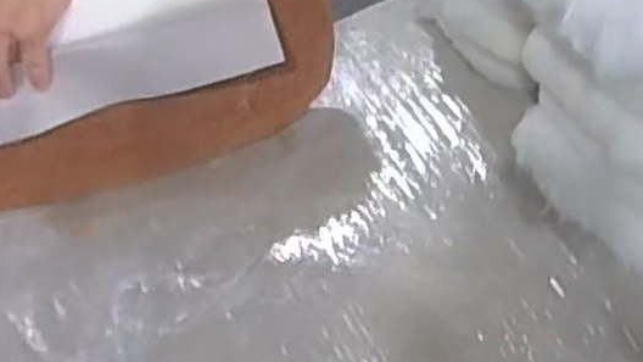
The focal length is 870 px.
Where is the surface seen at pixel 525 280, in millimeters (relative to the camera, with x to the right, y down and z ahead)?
(175, 85, 737)

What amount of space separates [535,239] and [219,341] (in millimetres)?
288

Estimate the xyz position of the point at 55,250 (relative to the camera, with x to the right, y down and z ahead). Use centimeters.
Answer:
(-24.9, 6.4, 84.9)

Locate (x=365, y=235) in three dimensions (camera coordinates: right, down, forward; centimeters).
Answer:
(4.2, 5.0, 80.4)

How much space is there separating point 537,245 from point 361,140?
0.718ft

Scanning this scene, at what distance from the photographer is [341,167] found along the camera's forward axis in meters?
0.862

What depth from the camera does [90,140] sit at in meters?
0.866

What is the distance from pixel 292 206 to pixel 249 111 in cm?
10.1

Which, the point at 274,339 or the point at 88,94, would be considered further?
the point at 88,94

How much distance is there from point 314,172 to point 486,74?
0.715 feet

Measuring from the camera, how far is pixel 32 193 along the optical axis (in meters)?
0.887

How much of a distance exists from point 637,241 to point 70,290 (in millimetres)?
496

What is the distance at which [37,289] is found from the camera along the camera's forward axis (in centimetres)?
81.6

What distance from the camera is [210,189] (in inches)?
34.34

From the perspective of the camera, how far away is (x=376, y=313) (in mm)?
749

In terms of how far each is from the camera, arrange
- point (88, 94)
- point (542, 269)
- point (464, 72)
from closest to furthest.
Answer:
point (542, 269), point (88, 94), point (464, 72)

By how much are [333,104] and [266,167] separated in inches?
4.13

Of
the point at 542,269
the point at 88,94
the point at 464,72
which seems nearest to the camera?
the point at 542,269

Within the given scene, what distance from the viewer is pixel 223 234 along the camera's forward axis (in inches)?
32.80

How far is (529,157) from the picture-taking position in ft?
2.555

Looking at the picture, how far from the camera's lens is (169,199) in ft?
2.873

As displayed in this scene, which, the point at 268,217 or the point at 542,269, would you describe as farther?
the point at 268,217
